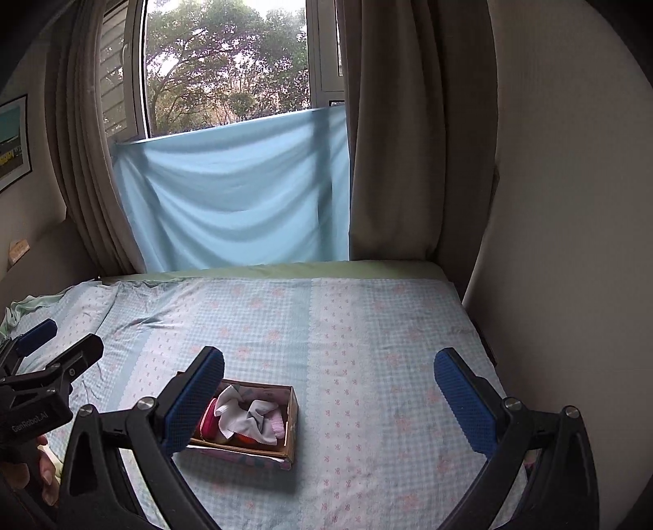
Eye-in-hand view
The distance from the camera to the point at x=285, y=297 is 34.6 inches.
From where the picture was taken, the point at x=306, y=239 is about 48.7 inches away.
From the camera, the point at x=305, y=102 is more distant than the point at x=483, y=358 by 10.2 inches.
